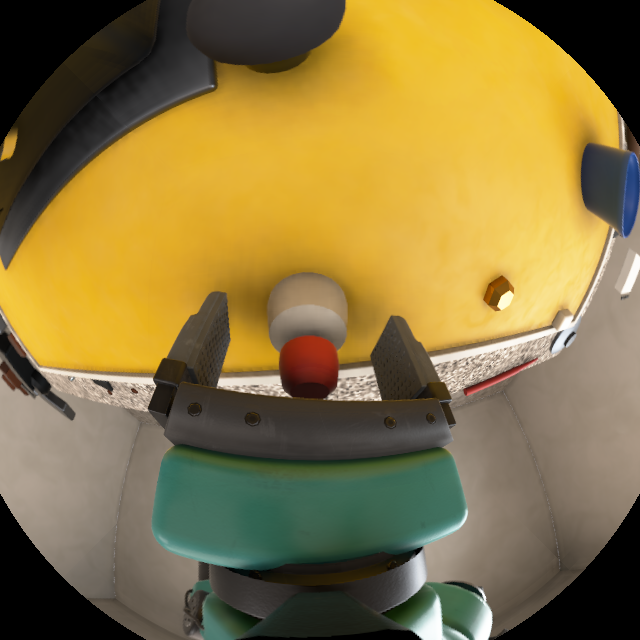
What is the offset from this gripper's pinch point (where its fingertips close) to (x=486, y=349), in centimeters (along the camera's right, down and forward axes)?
(18.1, 2.6, 5.0)

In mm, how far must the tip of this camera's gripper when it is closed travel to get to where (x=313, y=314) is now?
22

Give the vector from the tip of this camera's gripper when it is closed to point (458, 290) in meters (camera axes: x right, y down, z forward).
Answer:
(0.113, -0.027, 0.011)

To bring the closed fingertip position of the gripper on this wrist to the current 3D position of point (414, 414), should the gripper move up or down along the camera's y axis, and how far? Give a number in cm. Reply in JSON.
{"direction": "down", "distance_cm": 2.8}

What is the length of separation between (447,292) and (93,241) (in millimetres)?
269

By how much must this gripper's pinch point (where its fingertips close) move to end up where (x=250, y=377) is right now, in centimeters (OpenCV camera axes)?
(-5.3, 4.5, 4.9)

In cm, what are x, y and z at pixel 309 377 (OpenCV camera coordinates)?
(-0.4, 2.4, 9.0)

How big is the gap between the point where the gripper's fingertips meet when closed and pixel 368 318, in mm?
49

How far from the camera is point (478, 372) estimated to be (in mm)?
316

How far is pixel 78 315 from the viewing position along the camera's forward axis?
0.129 m

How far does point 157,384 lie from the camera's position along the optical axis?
61 mm

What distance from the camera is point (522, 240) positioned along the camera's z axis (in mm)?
113

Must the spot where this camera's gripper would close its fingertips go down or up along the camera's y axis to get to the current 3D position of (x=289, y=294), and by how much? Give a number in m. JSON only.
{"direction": "up", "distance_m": 0.019}

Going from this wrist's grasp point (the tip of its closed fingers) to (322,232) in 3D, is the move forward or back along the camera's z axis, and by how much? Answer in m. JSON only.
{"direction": "back", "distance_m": 0.018}

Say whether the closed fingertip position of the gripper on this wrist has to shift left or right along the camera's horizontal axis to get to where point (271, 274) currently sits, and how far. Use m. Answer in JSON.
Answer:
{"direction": "left", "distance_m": 0.021}

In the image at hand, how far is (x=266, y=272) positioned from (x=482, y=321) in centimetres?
19.0

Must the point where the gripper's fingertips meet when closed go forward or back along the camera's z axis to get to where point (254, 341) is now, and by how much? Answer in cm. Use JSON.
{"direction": "forward", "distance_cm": 3.1}

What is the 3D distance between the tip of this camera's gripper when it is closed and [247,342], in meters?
0.059

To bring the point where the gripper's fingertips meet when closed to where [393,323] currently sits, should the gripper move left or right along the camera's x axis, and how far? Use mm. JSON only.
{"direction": "right", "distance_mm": 51}
